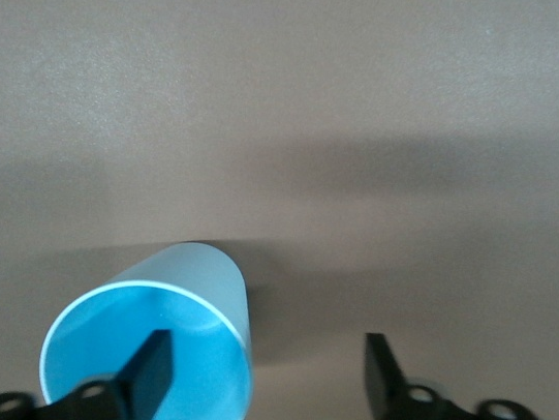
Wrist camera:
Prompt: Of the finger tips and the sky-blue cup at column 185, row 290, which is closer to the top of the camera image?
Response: the sky-blue cup at column 185, row 290

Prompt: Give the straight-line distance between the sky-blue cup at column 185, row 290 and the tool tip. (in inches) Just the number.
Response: 2.0

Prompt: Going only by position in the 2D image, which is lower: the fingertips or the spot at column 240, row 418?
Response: the spot at column 240, row 418

